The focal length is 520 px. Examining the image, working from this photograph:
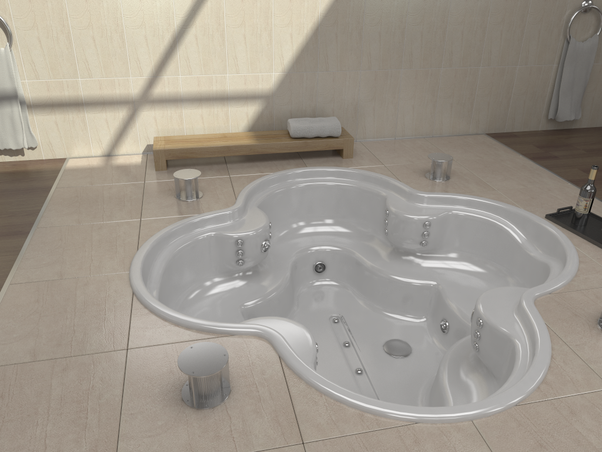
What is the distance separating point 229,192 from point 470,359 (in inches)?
60.4

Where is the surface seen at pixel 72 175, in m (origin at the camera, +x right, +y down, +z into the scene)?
(-1.38, -0.31, 3.15)

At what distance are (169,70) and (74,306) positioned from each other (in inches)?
72.7

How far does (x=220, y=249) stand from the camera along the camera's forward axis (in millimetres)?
2666

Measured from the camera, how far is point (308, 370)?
167cm

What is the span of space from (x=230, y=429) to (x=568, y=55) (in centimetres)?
364

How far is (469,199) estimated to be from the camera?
289 centimetres

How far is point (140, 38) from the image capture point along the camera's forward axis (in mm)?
3182

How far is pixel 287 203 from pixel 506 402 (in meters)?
1.92

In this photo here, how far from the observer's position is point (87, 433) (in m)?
1.46

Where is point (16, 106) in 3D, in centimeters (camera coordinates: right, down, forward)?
(-171, -72, 313)

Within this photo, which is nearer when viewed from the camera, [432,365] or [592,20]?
[432,365]

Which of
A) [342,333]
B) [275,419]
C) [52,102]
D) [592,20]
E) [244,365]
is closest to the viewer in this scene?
[275,419]

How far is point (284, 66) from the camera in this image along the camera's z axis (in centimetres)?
345

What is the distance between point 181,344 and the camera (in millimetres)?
1803

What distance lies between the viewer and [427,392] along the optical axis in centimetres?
246

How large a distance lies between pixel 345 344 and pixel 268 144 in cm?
134

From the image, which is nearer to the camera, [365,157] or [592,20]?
[365,157]

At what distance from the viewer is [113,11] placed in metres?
3.09

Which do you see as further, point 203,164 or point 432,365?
point 203,164

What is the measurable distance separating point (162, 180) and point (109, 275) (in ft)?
3.41

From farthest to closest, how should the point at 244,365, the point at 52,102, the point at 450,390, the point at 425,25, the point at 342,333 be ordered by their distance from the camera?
the point at 425,25, the point at 52,102, the point at 342,333, the point at 450,390, the point at 244,365

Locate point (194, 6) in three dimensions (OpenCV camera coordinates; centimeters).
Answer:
(-64, -133, 317)
